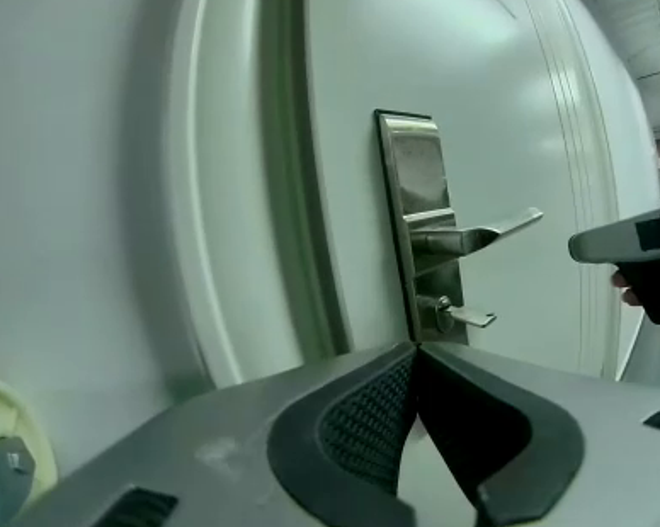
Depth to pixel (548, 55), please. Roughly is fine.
33 cm
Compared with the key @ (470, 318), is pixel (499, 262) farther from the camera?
yes
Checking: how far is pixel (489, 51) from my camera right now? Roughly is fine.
25 cm
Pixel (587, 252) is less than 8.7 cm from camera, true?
no
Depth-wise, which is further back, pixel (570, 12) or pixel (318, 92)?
pixel (570, 12)
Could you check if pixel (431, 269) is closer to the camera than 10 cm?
no
